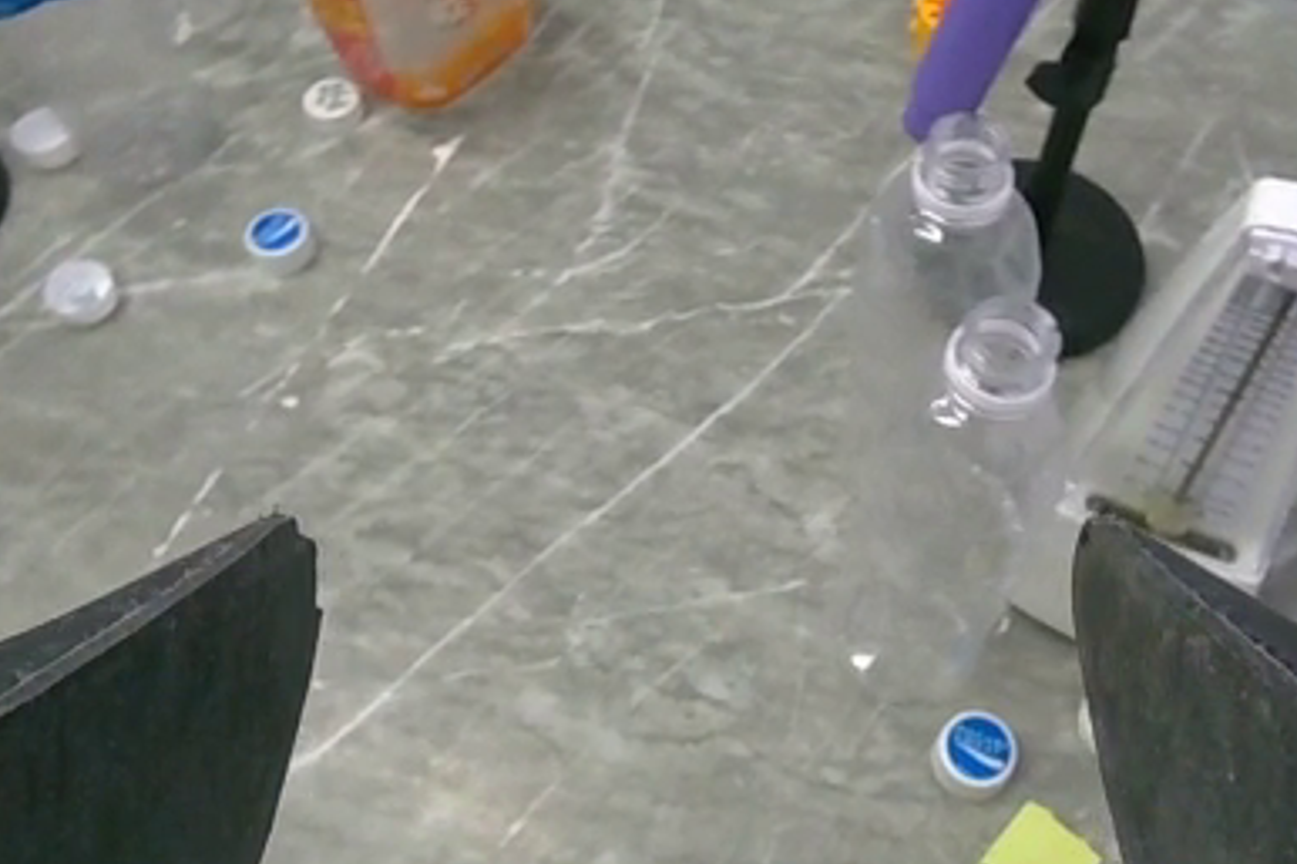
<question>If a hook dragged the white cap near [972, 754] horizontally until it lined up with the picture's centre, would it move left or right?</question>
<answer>left</answer>
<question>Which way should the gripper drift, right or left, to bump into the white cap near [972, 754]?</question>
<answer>right</answer>
